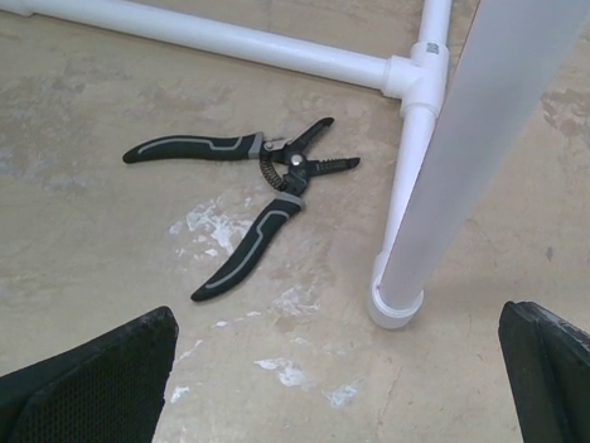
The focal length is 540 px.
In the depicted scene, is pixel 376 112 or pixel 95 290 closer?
pixel 95 290

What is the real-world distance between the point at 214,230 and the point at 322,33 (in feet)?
0.669

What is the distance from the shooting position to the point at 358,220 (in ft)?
1.349

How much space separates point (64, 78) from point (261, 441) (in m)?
0.320

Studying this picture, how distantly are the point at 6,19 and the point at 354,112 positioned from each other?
0.978 ft

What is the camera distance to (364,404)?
0.360 metres

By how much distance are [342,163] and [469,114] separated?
274 millimetres

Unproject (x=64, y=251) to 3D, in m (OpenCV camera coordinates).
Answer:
(-0.159, 0.021, 0.406)

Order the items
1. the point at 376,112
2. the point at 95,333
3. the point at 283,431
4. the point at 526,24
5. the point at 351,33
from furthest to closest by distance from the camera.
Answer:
the point at 351,33 > the point at 376,112 > the point at 95,333 > the point at 283,431 > the point at 526,24

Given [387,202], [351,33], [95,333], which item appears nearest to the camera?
[95,333]

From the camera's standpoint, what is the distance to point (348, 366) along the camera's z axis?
0.370 meters

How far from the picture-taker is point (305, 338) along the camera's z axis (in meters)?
0.378

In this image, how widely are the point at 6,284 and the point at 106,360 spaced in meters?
0.327

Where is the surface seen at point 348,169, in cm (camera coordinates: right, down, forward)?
(4.3, -4.1, 42.5)

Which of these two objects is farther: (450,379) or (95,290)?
(95,290)

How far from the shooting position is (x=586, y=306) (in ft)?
1.252

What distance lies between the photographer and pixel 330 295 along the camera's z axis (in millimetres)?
389

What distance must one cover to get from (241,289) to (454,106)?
10.50 inches

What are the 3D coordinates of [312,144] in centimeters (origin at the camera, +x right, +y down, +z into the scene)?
(1.5, -6.1, 43.6)

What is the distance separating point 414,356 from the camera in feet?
1.219

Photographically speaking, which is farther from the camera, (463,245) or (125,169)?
(125,169)

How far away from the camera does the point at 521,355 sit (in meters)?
0.128

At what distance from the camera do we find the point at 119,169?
430 millimetres
